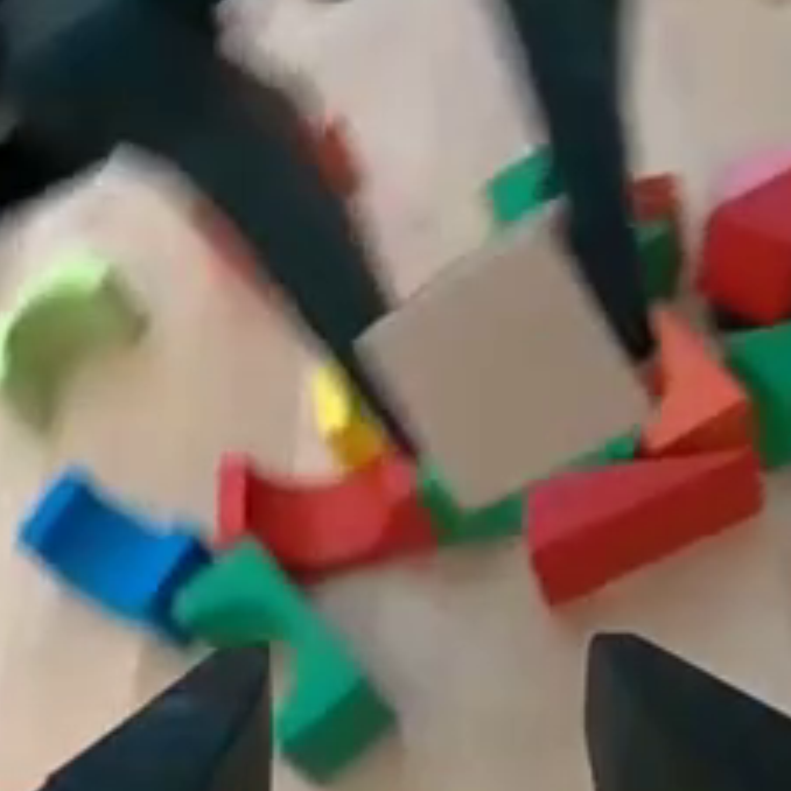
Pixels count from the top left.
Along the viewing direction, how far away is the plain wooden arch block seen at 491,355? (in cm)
15.2 cm
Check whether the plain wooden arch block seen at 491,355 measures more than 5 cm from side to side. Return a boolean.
False
